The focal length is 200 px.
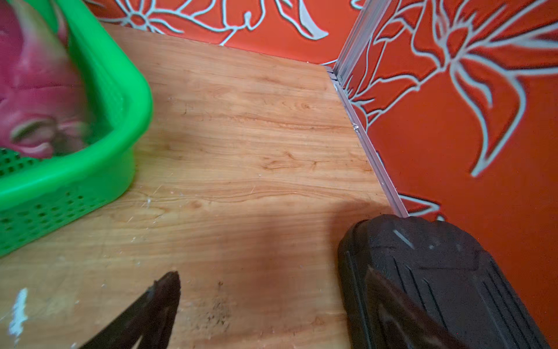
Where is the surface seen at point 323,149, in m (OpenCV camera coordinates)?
(0.079, -0.031, 0.310)

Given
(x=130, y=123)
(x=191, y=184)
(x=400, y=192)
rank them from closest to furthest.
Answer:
1. (x=130, y=123)
2. (x=191, y=184)
3. (x=400, y=192)

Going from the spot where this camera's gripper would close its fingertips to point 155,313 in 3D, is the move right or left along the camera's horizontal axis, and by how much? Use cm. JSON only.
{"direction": "left", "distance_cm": 4.8}

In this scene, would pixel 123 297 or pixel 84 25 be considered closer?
pixel 123 297

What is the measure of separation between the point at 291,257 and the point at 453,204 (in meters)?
0.252

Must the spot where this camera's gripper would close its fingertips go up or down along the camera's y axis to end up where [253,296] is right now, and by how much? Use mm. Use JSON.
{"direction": "down", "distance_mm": 57}

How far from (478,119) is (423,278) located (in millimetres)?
224

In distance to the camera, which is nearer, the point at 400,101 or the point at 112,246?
the point at 112,246

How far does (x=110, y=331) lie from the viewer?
0.062 meters

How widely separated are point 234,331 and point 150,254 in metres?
0.096

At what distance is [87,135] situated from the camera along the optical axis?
0.197 meters

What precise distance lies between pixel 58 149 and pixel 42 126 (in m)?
0.024

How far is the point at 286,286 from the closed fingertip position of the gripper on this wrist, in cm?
10.9

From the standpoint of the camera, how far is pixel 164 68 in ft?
1.063

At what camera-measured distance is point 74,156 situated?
112 millimetres

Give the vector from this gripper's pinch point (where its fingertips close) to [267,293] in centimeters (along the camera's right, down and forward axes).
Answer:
(-0.6, 5.6, 8.6)

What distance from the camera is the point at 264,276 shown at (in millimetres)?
190

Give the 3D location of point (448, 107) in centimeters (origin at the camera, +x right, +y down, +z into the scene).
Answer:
(25.7, -8.6, 28.5)

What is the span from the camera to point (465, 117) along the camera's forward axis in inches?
10.51

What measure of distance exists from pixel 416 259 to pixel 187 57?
42.9 centimetres

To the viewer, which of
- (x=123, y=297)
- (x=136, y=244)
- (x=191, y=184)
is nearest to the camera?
(x=123, y=297)

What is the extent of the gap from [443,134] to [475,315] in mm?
228

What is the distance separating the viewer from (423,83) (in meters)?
0.322

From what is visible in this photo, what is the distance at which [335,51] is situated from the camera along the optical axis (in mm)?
489

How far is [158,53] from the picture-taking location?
0.343 m

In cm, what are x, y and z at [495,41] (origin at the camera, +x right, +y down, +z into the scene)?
(27.4, -14.7, 23.9)

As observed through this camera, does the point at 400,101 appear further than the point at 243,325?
Yes
